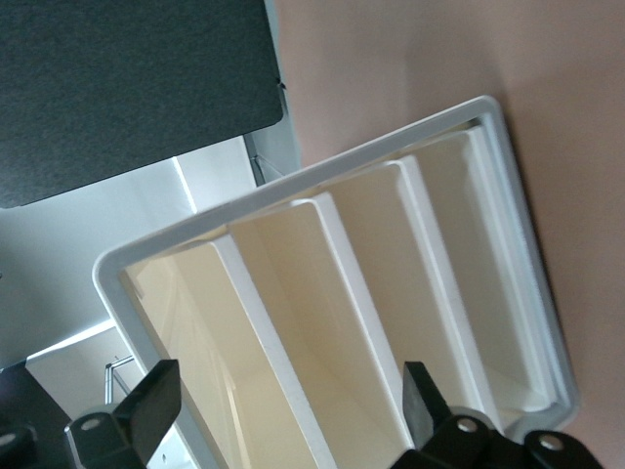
How big is the depth gap between the spot at pixel [507, 227] and the spot at pixel [481, 437] (cm)?
=> ~19.6 cm
Give me the depth of the spot at pixel [314, 72]. In cm, please.
=> ~54.8 cm
Would you say the spot at pixel [501, 452] or the spot at pixel [512, 234] is farther from the camera?
=> the spot at pixel [512, 234]
Find the distance between the spot at pixel [458, 121] and the camera. In cm, please.
=> ~26.7 cm
